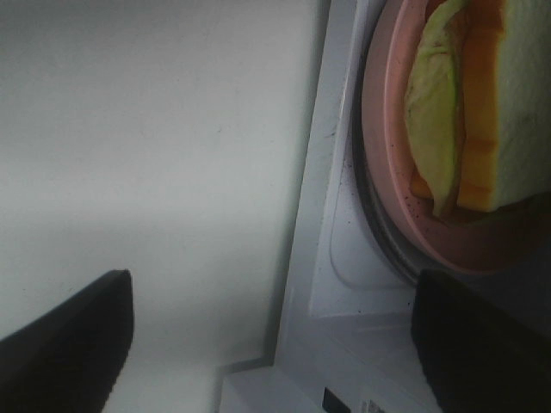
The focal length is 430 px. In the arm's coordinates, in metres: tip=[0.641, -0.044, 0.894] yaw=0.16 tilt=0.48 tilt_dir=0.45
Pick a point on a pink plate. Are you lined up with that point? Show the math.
Pink plate: at (483, 249)
Spot straight below the gripper: (155, 189)
Error right in the image ≈ 0.190 m
Error up in the image ≈ -0.043 m
Image right, in the arm's axes = (cos(yaw), sin(yaw)) = (cos(0.16), sin(0.16)) = (0.987, 0.159)
Image up, in the arm's axes = (-sin(yaw), cos(yaw)) = (-0.159, 0.987)
Move = error right × image right + error up × image up = 0.190 × (0.987, 0.159) + (-0.043) × (-0.159, 0.987) = (0.194, -0.012) m
Target = tip + move = (0.641, -0.044) + (0.194, -0.012) = (0.835, -0.056) m
Distance to move = √(0.194² + (-0.012)²) = 0.194 m
Lined up (within 0.02 m)? 0.194 ≥ 0.02, so no
